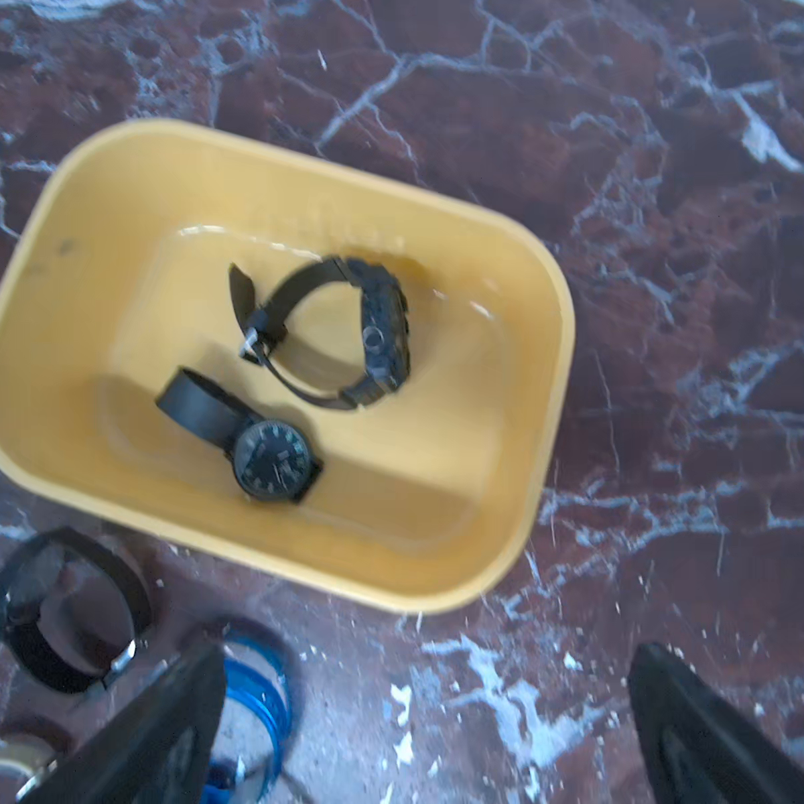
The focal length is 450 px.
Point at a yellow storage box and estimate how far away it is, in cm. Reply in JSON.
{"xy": [72, 313], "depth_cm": 22.8}
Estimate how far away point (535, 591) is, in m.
0.243
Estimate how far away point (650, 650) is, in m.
0.090
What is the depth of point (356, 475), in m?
0.248
